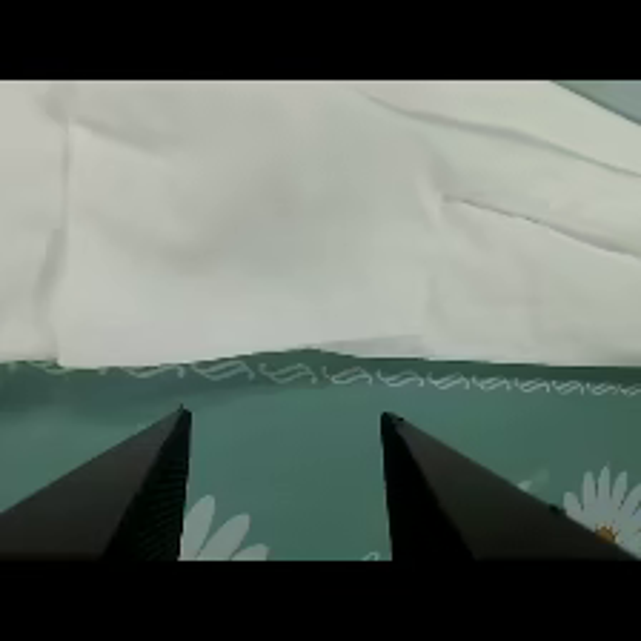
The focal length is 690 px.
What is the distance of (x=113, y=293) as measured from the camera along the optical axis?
0.940 feet

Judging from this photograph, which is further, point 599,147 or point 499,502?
point 599,147

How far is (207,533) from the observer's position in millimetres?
313

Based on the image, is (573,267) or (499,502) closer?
(499,502)

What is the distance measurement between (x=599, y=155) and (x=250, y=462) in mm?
307

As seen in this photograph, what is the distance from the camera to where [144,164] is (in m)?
0.292

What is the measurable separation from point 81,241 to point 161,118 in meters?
0.064

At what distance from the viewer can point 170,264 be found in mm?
299

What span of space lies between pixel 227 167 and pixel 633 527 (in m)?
0.387

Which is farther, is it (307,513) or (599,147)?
(599,147)

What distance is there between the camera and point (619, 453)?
47.5cm

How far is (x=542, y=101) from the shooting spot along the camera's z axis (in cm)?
41.9

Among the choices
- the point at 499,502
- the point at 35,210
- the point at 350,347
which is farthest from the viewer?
the point at 350,347

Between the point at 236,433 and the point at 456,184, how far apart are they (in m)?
0.187

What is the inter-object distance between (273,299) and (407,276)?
0.275ft

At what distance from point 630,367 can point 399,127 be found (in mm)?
252

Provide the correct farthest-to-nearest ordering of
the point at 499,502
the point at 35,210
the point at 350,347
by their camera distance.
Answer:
the point at 350,347
the point at 35,210
the point at 499,502

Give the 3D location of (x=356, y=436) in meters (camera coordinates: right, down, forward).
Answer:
(0.030, 0.054, 0.356)

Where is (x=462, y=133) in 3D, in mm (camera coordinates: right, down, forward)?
(92, -112, 386)

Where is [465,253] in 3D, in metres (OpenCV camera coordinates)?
(0.095, -0.045, 0.391)

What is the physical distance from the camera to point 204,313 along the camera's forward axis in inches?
12.17

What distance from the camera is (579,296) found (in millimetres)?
447

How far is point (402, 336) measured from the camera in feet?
1.213
